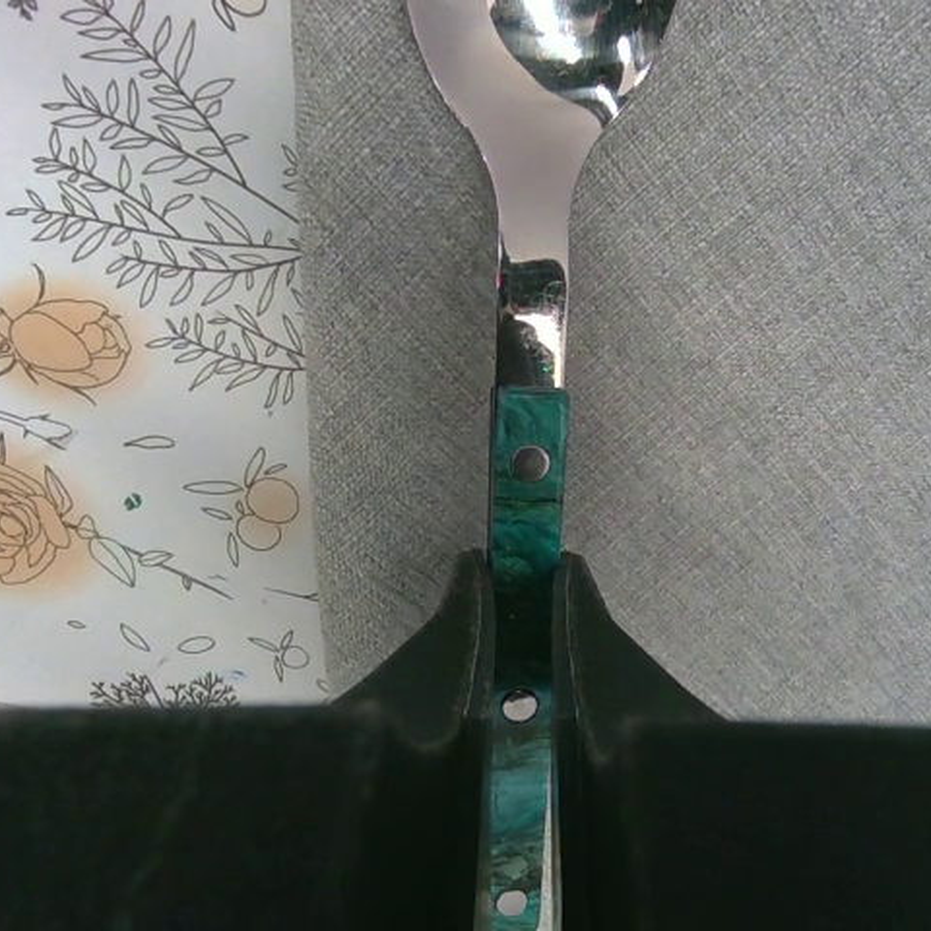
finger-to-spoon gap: 0.09 m
